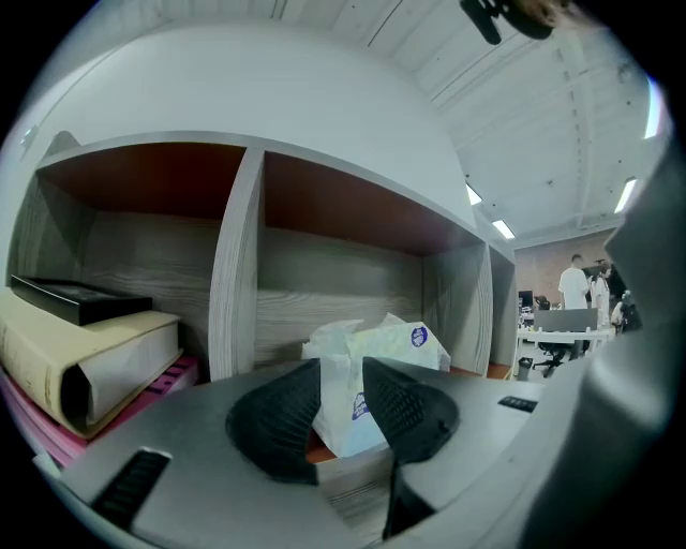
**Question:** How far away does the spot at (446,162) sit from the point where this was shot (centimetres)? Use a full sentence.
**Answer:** The distance from the camera to the spot at (446,162) is 48.7 centimetres.

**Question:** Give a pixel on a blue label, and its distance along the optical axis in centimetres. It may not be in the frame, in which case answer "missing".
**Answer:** (418,338), 15.3 centimetres

